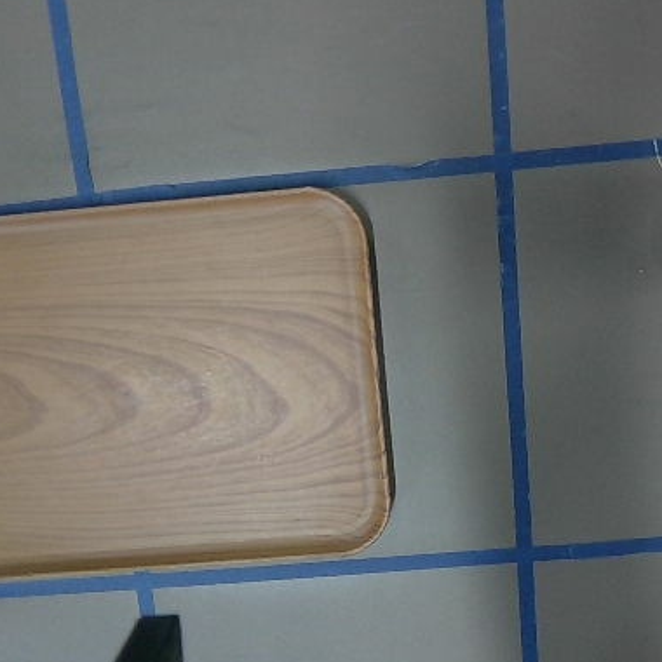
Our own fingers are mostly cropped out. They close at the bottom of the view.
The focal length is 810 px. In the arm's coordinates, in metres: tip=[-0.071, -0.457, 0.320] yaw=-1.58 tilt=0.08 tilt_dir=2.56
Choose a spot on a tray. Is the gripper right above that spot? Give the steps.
Tray: at (121, 387)
Where the gripper would land: (404, 346)
Offset right in the image ≈ -0.172 m
Offset up in the image ≈ -0.026 m
Image right, in the arm's axes = (cos(yaw), sin(yaw)) = (cos(-1.58), sin(-1.58)) = (-0.009, -1.000)
Image up, in the arm's axes = (-sin(yaw), cos(yaw)) = (1.000, -0.009)
Move = offset right × image right + offset up × image up = -0.172 × (-0.009, -1.000) + (-0.026) × (1.000, -0.009) = (-0.024, 0.172) m
Target = tip + move = (-0.071, -0.457) + (-0.024, 0.172) = (-0.095, -0.285) m
Length of the move = √((-0.024)² + 0.172²) = 0.174 m
Lined up (within 0.02 m)? 0.174 ≥ 0.02, so no
